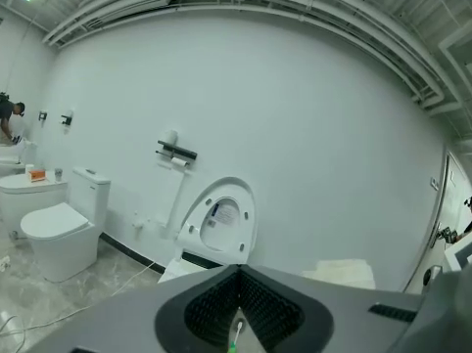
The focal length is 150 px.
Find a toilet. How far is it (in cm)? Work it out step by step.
Position in the image: (218, 232)
Edge pixels: (183, 224), (250, 251)
Size in pixels = √((250 − 183)² + (251 − 224)²) = 72 px
Physical size ≈ 39.6 cm
Distance = focal length × physical size / size in pixels = 150 × 39.6 / 72 = 82.5 cm
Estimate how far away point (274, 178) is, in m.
0.99
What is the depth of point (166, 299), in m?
0.06
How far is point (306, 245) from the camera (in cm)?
100.9
